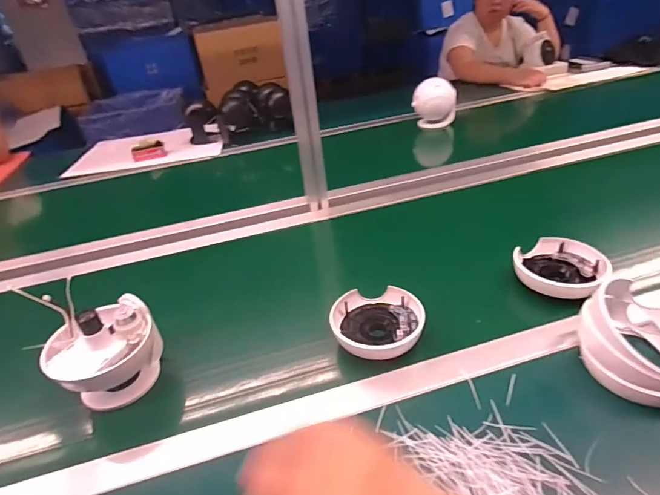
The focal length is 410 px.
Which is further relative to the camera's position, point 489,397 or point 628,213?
point 628,213

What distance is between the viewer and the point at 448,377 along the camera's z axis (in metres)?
0.470

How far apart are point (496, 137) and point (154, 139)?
1.507 meters

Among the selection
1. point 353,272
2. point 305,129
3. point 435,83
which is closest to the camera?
point 305,129

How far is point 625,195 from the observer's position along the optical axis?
1.387 meters

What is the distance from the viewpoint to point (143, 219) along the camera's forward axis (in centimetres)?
131.3

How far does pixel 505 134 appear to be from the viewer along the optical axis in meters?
1.921

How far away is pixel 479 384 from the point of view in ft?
1.505

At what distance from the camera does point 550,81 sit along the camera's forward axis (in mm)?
1569

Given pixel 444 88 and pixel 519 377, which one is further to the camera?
pixel 444 88

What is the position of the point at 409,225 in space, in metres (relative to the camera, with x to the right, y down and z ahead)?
(0.202, -0.057, 1.038)

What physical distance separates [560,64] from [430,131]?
0.778 metres

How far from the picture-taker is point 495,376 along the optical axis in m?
0.466

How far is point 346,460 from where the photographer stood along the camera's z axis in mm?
244

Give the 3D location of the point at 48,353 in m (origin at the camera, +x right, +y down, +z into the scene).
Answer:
(-0.329, 0.124, 0.475)

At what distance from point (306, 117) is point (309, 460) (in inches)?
25.51

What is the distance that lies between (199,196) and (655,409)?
1246mm

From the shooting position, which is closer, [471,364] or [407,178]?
[471,364]

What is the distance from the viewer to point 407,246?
3.438 feet

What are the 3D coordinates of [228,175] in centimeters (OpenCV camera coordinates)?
(-33.4, -23.8, 133.8)

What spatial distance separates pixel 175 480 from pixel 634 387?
470 millimetres

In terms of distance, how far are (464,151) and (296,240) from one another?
1.386m

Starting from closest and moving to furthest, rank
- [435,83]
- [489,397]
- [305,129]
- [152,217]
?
1. [489,397]
2. [305,129]
3. [435,83]
4. [152,217]
